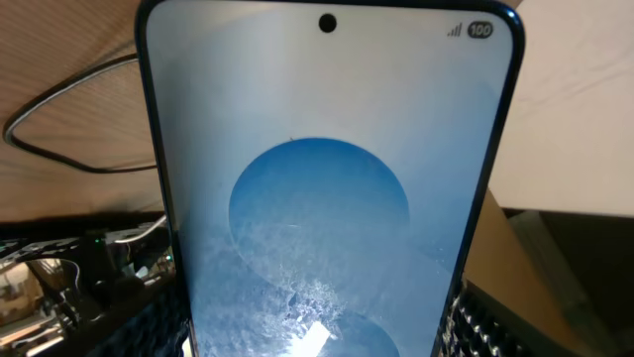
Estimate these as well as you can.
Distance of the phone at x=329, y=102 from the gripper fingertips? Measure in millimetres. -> From the end effector fingertips to the phone at x=329, y=102 it is 57 mm.
